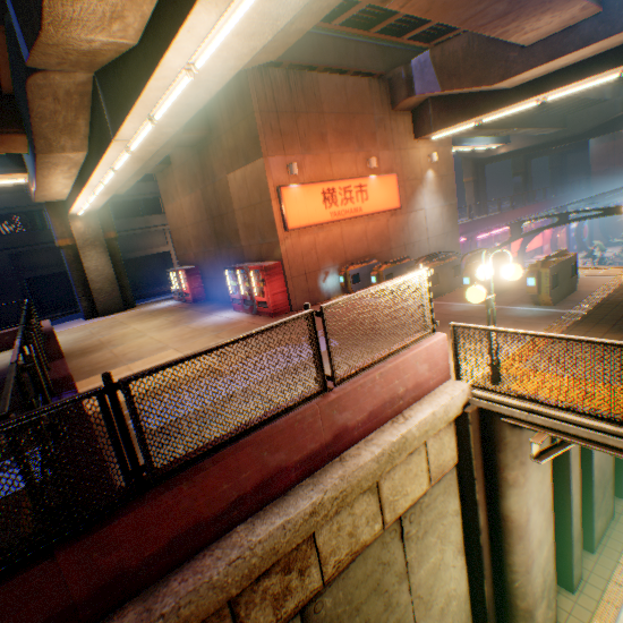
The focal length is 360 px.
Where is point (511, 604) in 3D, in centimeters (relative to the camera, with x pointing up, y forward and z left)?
(-566, 728, -385)

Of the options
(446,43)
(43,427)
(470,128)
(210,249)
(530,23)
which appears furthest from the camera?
(470,128)

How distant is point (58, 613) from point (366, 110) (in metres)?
17.7

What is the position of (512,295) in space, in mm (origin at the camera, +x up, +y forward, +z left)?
(513, 11340, -6122)

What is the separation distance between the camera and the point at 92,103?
31.4ft

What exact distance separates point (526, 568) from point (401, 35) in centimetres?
1635

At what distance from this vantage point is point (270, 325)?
4283mm

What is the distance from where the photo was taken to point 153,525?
359cm

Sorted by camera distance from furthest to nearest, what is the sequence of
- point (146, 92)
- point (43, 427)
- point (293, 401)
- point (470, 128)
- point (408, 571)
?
1. point (470, 128)
2. point (146, 92)
3. point (408, 571)
4. point (293, 401)
5. point (43, 427)

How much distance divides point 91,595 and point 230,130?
572 inches

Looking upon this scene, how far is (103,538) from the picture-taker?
331cm

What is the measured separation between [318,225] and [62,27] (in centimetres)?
1027

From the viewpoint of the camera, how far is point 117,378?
10120 mm

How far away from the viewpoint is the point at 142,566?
356 cm

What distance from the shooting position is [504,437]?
638cm

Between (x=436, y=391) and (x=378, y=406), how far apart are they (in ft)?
4.60

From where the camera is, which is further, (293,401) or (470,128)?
(470,128)

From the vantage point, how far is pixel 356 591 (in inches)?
210

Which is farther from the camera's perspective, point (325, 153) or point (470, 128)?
point (470, 128)

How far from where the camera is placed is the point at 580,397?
5.64 metres

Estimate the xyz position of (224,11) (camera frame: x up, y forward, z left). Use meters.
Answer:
(4.03, 4.76, 1.17)

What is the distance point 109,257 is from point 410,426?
21915mm

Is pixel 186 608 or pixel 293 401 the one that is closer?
pixel 186 608
